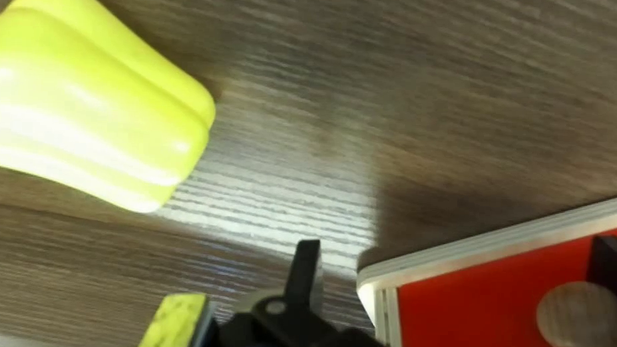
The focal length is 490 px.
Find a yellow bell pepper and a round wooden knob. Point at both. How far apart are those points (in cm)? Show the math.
Yellow bell pepper: pixel (80, 95), depth ~ 12.0 cm
Round wooden knob: pixel (580, 316), depth ~ 14.6 cm
Gap in the image plane ~ 14.6 cm
Depth gap = 14.6 - 12.0 = 2.6 cm
Straight-line distance = sqrt(gap in the image plane**2 + depth gap**2) = sqrt(14.6**2 + 2.6**2) = 14.8 cm
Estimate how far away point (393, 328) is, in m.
0.18
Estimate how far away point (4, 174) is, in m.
0.18
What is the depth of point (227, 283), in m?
0.21
